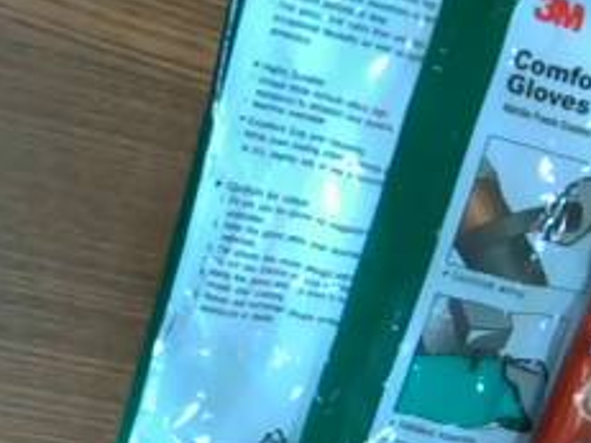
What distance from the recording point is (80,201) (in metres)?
0.235

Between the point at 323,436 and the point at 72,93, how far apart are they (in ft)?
0.406

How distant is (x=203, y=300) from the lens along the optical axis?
234mm

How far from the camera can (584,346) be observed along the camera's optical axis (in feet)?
0.856

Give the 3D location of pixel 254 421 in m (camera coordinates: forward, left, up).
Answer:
(0.246, 0.012, -0.058)

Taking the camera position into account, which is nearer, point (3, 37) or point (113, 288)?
point (3, 37)

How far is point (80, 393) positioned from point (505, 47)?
0.521 ft

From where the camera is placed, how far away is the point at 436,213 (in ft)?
0.783

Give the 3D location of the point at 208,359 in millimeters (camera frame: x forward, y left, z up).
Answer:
(238, 25, -39)

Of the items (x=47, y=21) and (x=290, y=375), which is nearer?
(x=47, y=21)

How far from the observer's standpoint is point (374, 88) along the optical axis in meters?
0.228

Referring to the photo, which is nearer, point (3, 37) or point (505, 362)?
point (3, 37)

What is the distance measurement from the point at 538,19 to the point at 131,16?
0.113 metres

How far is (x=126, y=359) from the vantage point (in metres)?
0.249

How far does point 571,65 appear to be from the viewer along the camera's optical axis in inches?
9.30

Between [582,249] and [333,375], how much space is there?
0.270 feet

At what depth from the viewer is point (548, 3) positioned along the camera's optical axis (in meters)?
0.231

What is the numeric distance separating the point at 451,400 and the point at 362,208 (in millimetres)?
66

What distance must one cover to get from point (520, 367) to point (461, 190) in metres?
0.060

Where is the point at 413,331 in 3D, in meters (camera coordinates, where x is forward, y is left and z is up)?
(0.247, -0.034, -0.032)

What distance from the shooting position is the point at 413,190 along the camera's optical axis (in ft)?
0.775
